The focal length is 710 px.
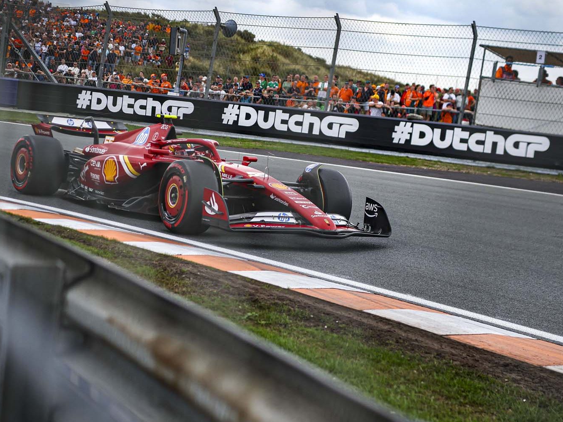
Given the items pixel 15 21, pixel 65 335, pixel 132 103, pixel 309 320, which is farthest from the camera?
pixel 132 103

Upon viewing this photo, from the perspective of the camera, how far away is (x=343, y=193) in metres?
6.00

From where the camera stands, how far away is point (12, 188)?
516 centimetres

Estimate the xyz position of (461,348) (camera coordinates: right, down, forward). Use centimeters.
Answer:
(77, 59, 302)

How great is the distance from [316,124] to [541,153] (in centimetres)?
386

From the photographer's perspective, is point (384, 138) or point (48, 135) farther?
point (384, 138)

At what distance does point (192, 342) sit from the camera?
0.99 meters

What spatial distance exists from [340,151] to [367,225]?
6.96 meters

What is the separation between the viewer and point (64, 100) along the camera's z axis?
7.56ft

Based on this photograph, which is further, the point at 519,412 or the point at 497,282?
the point at 497,282

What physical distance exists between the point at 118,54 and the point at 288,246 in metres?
2.93

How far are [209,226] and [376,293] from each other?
1629 mm

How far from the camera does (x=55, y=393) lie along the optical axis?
1199 millimetres

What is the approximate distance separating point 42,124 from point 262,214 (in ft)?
5.69

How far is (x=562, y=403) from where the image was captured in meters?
2.49

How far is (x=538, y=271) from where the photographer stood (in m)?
5.10

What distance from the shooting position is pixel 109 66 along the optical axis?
3327mm

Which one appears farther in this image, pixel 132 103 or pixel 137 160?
pixel 132 103

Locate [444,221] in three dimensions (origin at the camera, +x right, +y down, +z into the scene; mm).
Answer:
(1570, 104, 6854)

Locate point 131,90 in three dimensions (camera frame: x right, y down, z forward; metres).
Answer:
(-1.07, -0.87, 5.10)

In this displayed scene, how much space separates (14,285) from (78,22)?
613mm

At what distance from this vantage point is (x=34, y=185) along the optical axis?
5820 mm

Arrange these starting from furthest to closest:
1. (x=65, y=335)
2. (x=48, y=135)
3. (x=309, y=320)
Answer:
1. (x=48, y=135)
2. (x=309, y=320)
3. (x=65, y=335)
